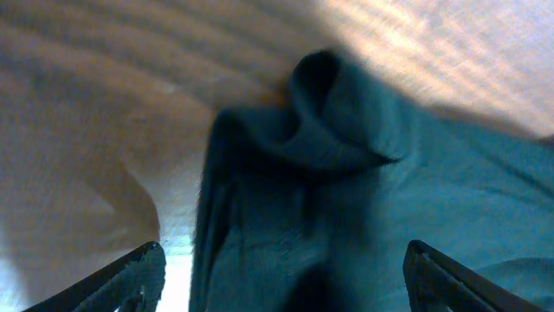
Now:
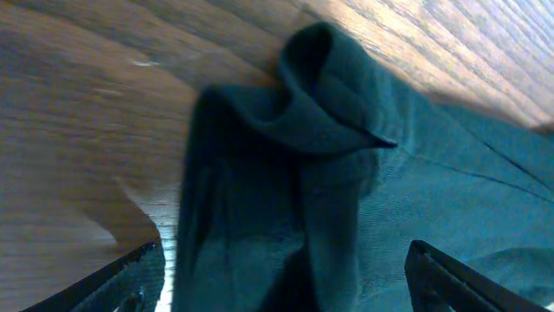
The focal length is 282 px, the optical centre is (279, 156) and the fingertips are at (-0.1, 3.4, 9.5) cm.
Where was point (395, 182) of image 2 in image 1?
[398, 195]
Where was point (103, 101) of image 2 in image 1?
[132, 124]
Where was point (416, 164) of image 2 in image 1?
[419, 178]
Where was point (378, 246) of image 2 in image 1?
[384, 254]
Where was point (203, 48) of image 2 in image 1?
[221, 73]
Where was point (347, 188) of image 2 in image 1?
[353, 201]
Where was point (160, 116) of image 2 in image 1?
[181, 136]
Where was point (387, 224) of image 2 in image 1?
[391, 234]
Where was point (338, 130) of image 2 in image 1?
[345, 149]
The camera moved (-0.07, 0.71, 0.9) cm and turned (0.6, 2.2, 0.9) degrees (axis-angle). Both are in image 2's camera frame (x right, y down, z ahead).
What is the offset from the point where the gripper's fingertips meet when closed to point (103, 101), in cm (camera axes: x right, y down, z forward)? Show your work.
Same point in image 1: (132, 124)
Lens distortion: small
With the camera's turn undone = (132, 124) rotated by (-0.6, -2.2, -0.9) degrees = (118, 129)
Shift in y = 129 - 101 = 28 px
Pixels from centre = 129 - 156 = -27 px
Depth = (focal length * move down - pixels from centre * move ahead) / shift = (282 * 0.71 - (-27) * 0.9) / 28 = (200.22 - (-24.3)) / 28 = 224.52 / 28 = 8.0 cm
Right of the camera = (x - centre x) * depth / focal length = (103 - 279) * 8.0 / 282 = -5.0 cm
Down from the camera = (y - centre y) * depth / focal length = (101 - 156) * 8.0 / 282 = -1.6 cm
Offset = (right, down, depth) - fingertips = (-5.0, -1.6, 8.0) - (-0.1, 3.4, 9.5) = (-4.9, -5.0, -1.5) cm
Would closing now pinch that exact spot? no
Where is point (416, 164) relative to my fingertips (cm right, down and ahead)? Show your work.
Same point in image 1: (419, 178)
Lens distortion: small
With the camera's turn undone = (419, 178) rotated by (-0.6, -2.2, -0.9) degrees = (406, 178)
Shift in y = 178 - 164 = 14 px
Pixels from centre = 178 - 156 = 22 px
Depth = (focal length * move down - pixels from centre * move ahead) / shift = (282 * 0.71 - 22 * 0.9) / 14 = (200.22 - 19.8) / 14 = 180.42 / 14 = 12.9 cm
Right of the camera = (x - centre x) * depth / focal length = (416 - 279) * 12.9 / 282 = 6.3 cm
Down from the camera = (y - centre y) * depth / focal length = (164 - 156) * 12.9 / 282 = 0.4 cm
Offset = (right, down, depth) - fingertips = (6.3, 0.4, 12.9) - (-0.1, 3.4, 9.5) = (6.4, -3.0, 3.4) cm
Would closing now pinch that exact spot? no
